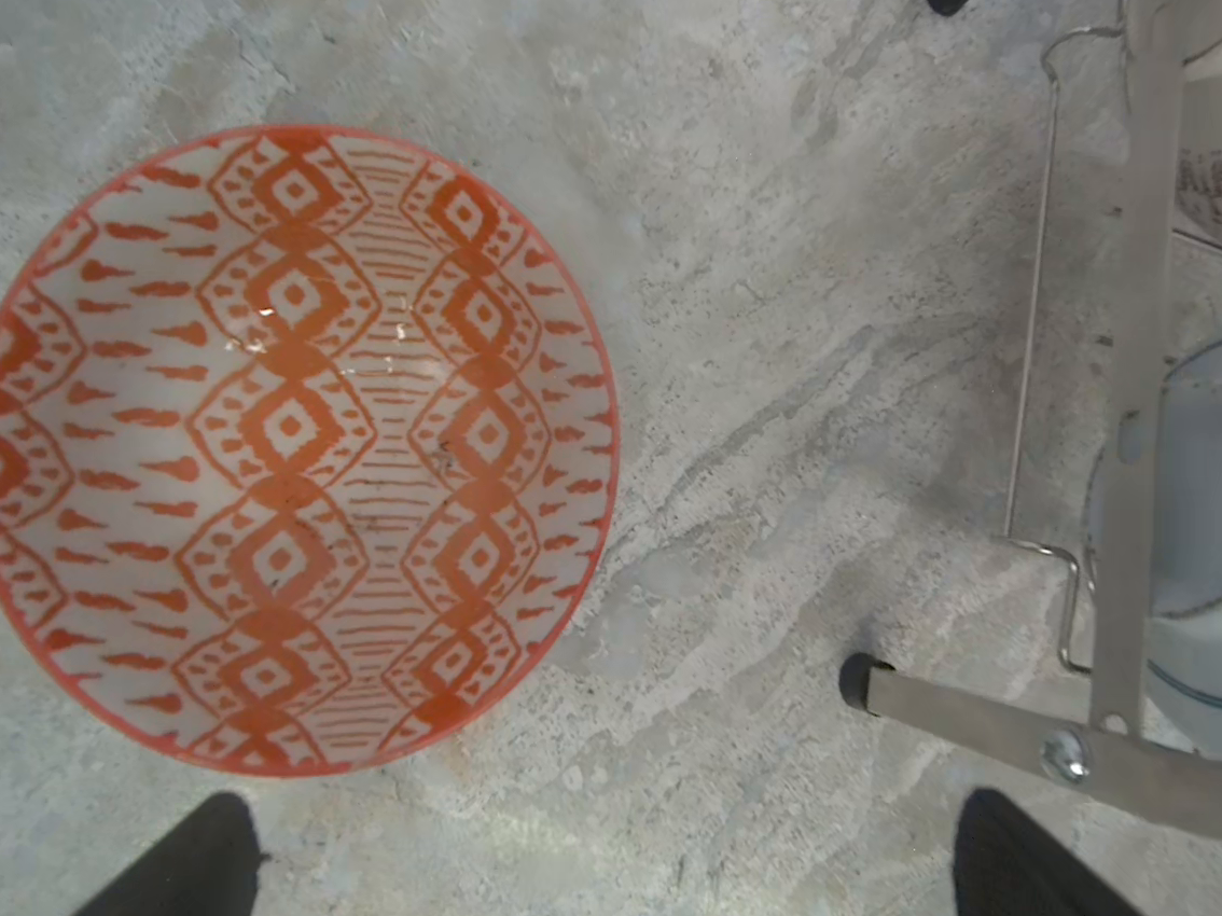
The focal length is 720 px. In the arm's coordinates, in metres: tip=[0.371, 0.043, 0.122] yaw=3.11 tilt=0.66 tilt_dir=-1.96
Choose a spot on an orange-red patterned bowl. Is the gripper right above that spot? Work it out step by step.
Orange-red patterned bowl: pixel (291, 448)
Going straight down, the gripper lands at: (492, 671)
Offset right in the picture ≈ -0.053 m
Offset up in the picture ≈ 0.055 m
Picture right, in the arm's axes = (cos(yaw), sin(yaw)) = (cos(3.11), sin(3.11)) = (-1.000, 0.032)
Picture up, in the arm's axes = (-sin(yaw), cos(yaw)) = (-0.032, -1.000)
Move = offset right * picture right + offset up * picture up = -0.053 * (-1.000, 0.032) + 0.055 * (-0.032, -1.000) = (0.051, -0.057) m
Goal = tip + move = (0.371, 0.043) + (0.051, -0.057) = (0.422, -0.014) m
Length of the move = sqrt(0.051^2 + (-0.057)^2) = 0.076 m
Lined up (within 0.02 m)? 0.076 >= 0.02, so no
